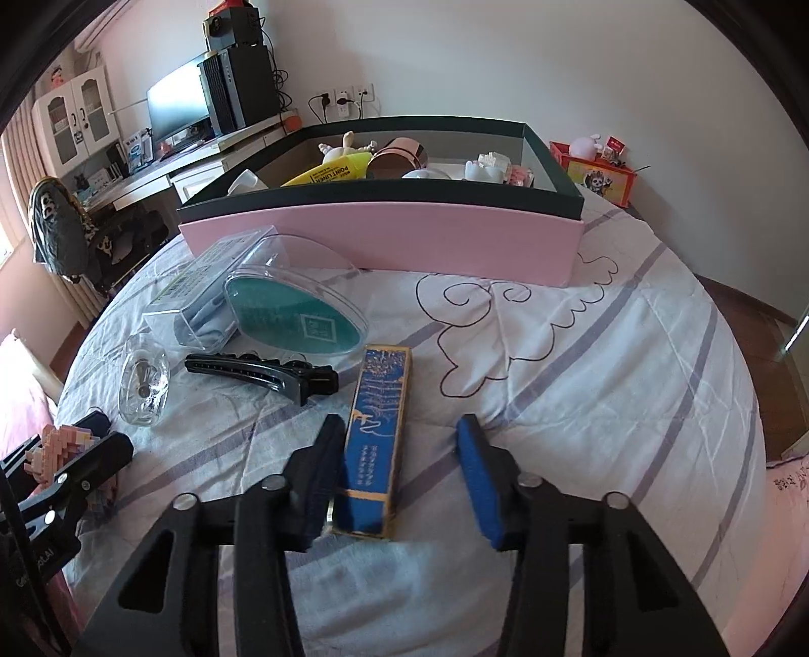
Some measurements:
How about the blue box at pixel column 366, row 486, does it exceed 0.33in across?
yep
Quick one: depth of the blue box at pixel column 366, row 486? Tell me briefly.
In camera coordinates, the blue box at pixel column 366, row 486 has a depth of 3.8in.
